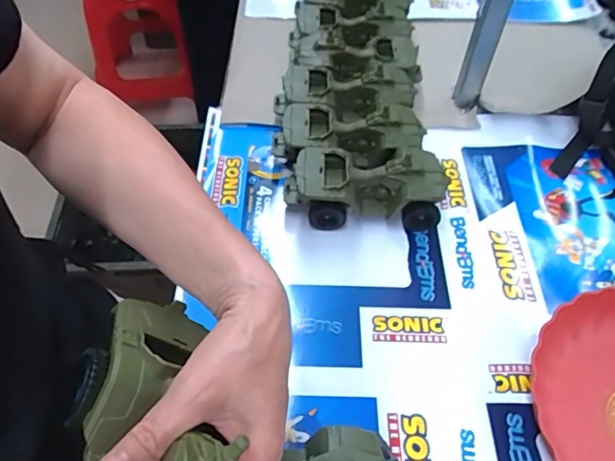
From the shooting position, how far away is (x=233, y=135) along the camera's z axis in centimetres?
71.0

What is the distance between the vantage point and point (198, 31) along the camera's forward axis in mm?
1248

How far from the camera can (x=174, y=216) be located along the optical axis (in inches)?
11.78

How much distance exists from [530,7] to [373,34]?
36.9cm

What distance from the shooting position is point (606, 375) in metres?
0.499

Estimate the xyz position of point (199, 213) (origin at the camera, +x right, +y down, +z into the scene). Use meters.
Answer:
(-0.066, -0.010, 0.301)

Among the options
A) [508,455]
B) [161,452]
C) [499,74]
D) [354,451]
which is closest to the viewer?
[161,452]

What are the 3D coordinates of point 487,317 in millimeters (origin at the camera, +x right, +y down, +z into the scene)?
(196, 95, 539)

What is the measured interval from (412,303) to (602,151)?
36.4 centimetres

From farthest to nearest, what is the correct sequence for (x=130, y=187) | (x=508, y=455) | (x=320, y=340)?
(x=320, y=340) → (x=508, y=455) → (x=130, y=187)

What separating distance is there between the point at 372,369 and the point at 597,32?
75.6cm

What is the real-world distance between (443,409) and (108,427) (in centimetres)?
33.9

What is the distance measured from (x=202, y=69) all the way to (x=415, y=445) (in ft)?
3.658

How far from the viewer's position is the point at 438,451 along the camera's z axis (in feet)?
1.515

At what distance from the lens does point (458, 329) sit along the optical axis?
1.749 ft

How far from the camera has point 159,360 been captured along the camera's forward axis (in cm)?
26.2

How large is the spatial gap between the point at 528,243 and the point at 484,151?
15.6 cm

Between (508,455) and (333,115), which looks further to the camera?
(333,115)

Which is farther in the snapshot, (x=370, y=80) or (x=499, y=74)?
(x=499, y=74)

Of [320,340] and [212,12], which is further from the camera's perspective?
[212,12]

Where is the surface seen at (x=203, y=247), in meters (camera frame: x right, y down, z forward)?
(-0.061, 0.010, 0.292)

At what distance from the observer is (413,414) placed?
1.580 feet

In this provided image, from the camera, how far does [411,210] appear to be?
587 mm
